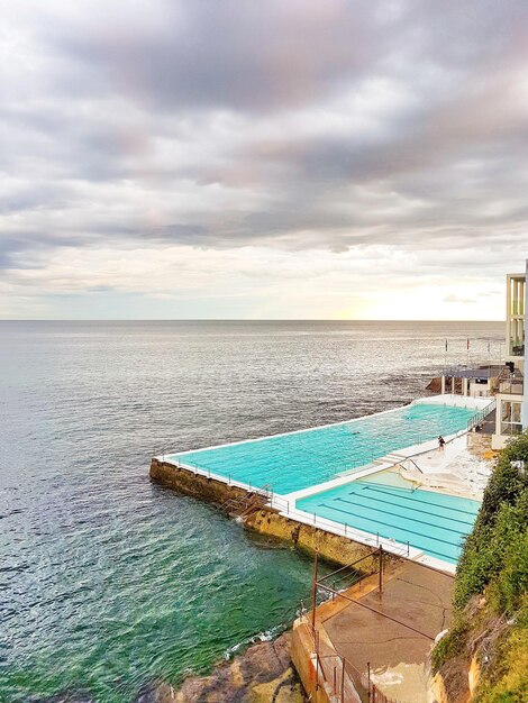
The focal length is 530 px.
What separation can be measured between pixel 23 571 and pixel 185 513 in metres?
8.70

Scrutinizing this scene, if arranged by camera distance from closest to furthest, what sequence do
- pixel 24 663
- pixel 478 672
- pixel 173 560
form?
pixel 478 672, pixel 24 663, pixel 173 560

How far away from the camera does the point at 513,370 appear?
33250 millimetres

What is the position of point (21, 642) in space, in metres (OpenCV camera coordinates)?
(-8.26, 9.94, 18.02)

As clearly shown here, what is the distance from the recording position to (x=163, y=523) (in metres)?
27.8

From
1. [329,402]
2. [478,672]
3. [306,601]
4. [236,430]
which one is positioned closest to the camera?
[478,672]

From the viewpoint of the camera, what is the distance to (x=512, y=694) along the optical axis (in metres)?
7.41

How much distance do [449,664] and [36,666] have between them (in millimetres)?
13084

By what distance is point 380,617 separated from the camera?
617 inches

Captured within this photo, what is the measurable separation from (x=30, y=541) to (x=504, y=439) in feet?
88.3

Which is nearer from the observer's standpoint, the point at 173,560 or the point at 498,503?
the point at 498,503

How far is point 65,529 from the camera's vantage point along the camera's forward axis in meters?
27.3

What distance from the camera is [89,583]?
2180 centimetres

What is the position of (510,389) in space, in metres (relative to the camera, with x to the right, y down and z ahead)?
(14.33, 2.19, 30.70)

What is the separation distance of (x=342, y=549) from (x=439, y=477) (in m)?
9.35

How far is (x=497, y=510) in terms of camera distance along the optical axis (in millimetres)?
14148

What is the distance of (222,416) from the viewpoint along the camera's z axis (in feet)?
188

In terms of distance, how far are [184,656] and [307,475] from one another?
1596 cm

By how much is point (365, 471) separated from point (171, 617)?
1585cm

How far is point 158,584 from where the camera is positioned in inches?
850

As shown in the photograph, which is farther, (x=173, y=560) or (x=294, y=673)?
(x=173, y=560)

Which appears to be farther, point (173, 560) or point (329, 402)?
point (329, 402)

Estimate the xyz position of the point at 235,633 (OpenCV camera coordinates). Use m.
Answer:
(-0.97, 9.59, 17.92)
